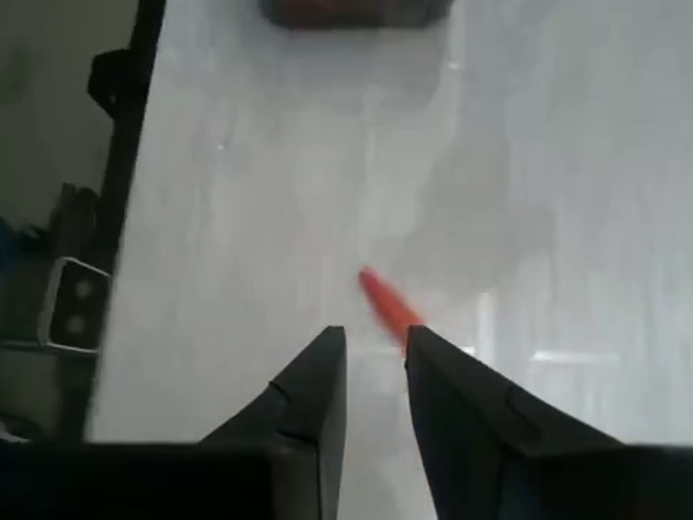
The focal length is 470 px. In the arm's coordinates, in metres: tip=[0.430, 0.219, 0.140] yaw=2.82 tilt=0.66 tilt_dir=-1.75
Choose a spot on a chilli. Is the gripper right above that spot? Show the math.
Chilli: at (390, 304)
Spot straight below the gripper: (382, 377)
Error right in the image ~ 0.005 m
Error up in the image ~ 0.039 m
Image right, in the arm's axes = (cos(yaw), sin(yaw)) = (cos(2.82), sin(2.82)) = (-0.949, 0.316)
Image up, in the arm's axes = (-sin(yaw), cos(yaw)) = (-0.316, -0.949)
Move = error right * image right + error up * image up = 0.005 * (-0.949, 0.316) + 0.039 * (-0.316, -0.949) = (-0.017, -0.035) m
New position = tip + move = (0.430, 0.219) + (-0.017, -0.035) = (0.413, 0.184) m
Distance to move = sqrt((-0.017)**2 + (-0.035)**2) = 0.039 m
Lined up (within 0.02 m)? 0.039 >= 0.02, so no
